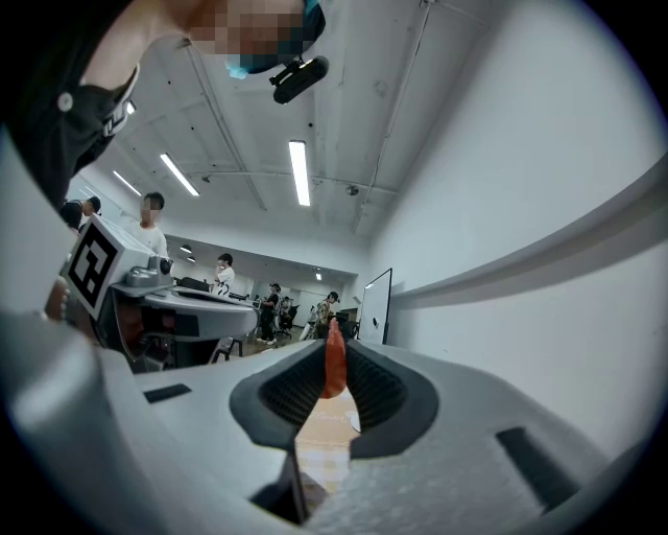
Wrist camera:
(1) Depth reading at the point at (338, 247)? In cm, please. Tell me briefly.
Solution: The camera is separated from the point at (338, 247) by 383 centimetres.
(2) Depth reading at the point at (305, 248)? In cm, please. Tell me briefly.
Solution: The camera is separated from the point at (305, 248) by 380 centimetres.
(3) Depth reading at the point at (414, 286)? In cm, please. Tell me briefly.
Solution: The camera is separated from the point at (414, 286) by 136 centimetres.
(4) Depth reading at the point at (373, 286)? In cm, please. Tell me briefly.
Solution: The camera is separated from the point at (373, 286) by 225 centimetres.
(5) Depth reading at the point at (425, 199)? In cm, please. Tell me briefly.
Solution: The camera is separated from the point at (425, 199) by 140 centimetres.
(6) Depth reading at the point at (368, 289)? In cm, please. Tell me briefly.
Solution: The camera is separated from the point at (368, 289) by 249 centimetres.
(7) Is the point at (200, 224) less than 850 centimetres from the camera? Yes or no?
Solution: Yes.
